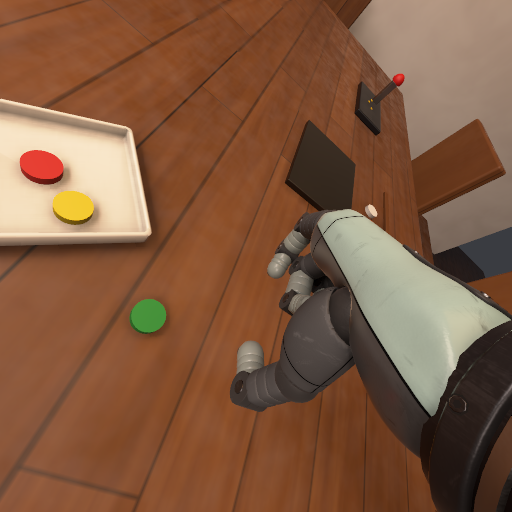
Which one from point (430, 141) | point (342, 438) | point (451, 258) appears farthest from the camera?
point (451, 258)

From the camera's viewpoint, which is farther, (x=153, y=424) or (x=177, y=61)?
(x=177, y=61)

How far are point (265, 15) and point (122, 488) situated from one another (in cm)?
111.3

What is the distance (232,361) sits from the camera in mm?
331

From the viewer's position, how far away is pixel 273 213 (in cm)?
48.2

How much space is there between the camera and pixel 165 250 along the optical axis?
33.7 centimetres

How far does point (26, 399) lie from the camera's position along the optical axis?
0.716 feet

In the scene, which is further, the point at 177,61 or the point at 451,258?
the point at 451,258

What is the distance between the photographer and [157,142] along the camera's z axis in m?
0.395

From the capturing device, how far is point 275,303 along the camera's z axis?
15.93 inches

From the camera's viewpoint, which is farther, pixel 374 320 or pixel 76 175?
pixel 76 175

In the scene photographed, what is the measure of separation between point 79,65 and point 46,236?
0.910 feet

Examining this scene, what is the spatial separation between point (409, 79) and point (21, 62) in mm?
2170

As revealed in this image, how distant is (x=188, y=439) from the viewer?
0.272 meters

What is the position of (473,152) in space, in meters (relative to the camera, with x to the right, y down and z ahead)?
(0.914, -0.435, 1.116)

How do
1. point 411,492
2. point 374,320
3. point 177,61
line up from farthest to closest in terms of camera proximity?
point 177,61 > point 411,492 > point 374,320

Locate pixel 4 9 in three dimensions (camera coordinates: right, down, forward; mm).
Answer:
(-320, -314, 338)

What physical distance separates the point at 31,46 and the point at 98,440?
46.8 cm

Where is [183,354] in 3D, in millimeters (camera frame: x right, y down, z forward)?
(-82, 112, 301)

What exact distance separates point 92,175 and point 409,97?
7.313 feet

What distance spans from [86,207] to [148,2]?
1.608 ft

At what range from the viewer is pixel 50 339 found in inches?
9.50

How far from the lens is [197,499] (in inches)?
10.13
